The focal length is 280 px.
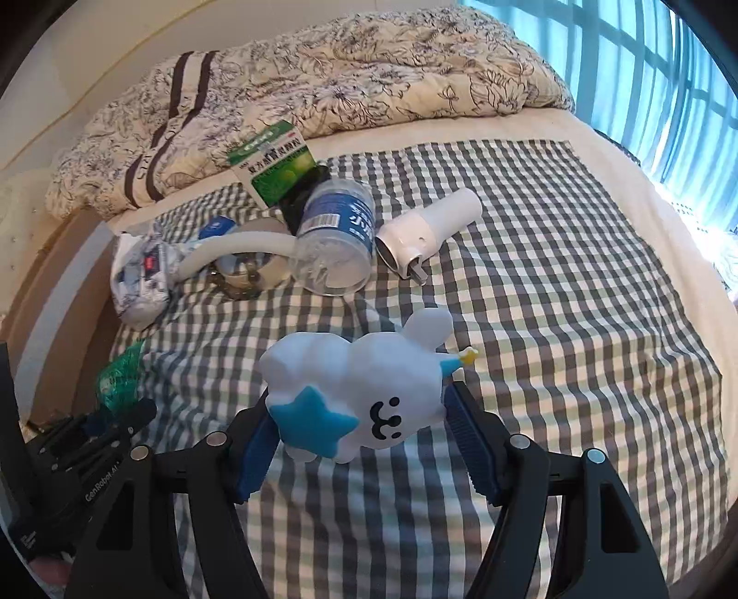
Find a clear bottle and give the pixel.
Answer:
(334, 240)

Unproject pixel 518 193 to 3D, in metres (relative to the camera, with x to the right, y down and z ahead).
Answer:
(0.169, -0.131, 0.270)

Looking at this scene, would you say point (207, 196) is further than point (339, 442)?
Yes

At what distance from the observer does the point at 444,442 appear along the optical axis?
157 mm

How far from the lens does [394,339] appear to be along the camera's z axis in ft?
0.340

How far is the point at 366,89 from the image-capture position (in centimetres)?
39.3

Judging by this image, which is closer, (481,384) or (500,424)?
(500,424)

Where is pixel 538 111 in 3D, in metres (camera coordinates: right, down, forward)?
(0.345, -0.405, 0.397)

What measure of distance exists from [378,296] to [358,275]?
28 millimetres

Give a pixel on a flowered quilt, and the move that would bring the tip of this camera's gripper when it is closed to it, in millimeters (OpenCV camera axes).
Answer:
[322,83], offset (-96, -501, 312)

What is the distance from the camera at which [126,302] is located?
0.214m

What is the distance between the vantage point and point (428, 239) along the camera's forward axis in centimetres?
21.3

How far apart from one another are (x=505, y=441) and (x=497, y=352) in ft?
0.373

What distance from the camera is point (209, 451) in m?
0.065

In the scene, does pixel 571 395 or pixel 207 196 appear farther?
pixel 207 196

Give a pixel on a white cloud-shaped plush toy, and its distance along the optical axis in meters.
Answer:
[355,392], 0.095 meters

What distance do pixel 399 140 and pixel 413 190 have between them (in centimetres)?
15.3

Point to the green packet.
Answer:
(117,376)

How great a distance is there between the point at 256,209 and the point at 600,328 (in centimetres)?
38.5

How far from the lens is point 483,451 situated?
0.072m

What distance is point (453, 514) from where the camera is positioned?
0.123 metres
